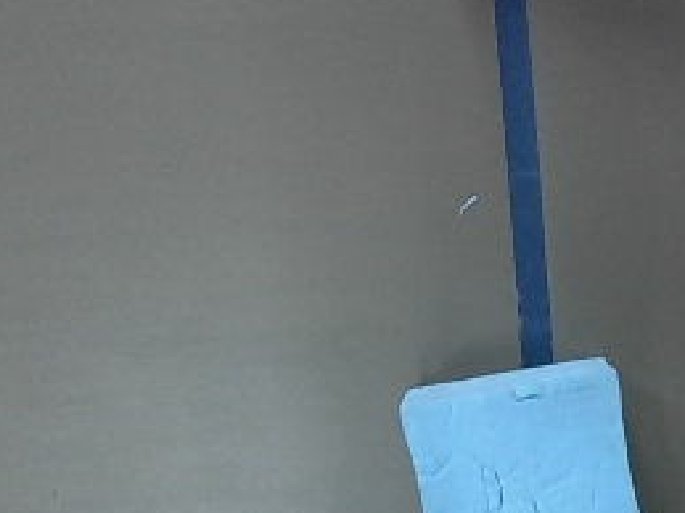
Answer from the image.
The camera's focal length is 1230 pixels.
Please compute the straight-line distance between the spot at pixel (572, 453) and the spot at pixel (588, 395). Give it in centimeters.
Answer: 1.6 centimeters
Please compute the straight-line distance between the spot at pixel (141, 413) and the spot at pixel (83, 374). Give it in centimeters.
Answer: 2.1 centimeters
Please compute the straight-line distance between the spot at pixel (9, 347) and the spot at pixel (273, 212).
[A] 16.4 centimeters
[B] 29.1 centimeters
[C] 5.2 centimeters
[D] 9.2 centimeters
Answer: D
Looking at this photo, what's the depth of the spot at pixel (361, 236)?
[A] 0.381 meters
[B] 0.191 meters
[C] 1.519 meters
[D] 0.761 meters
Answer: A
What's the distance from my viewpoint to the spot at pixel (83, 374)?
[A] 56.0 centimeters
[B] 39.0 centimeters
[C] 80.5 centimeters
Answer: B
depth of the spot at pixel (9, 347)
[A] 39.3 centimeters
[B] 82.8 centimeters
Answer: A
